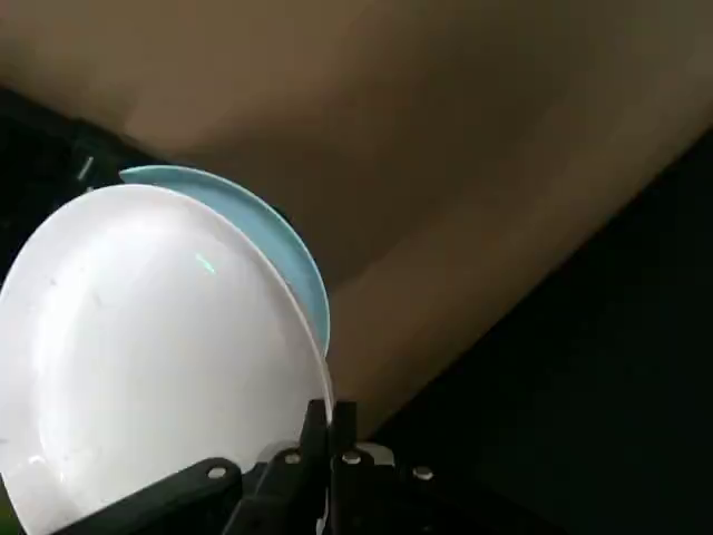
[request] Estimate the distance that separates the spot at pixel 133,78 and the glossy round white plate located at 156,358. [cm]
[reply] approximately 16.1 centimeters
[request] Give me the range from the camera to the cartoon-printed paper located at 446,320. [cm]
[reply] not found
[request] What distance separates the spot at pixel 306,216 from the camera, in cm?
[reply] approximately 36.2 centimeters
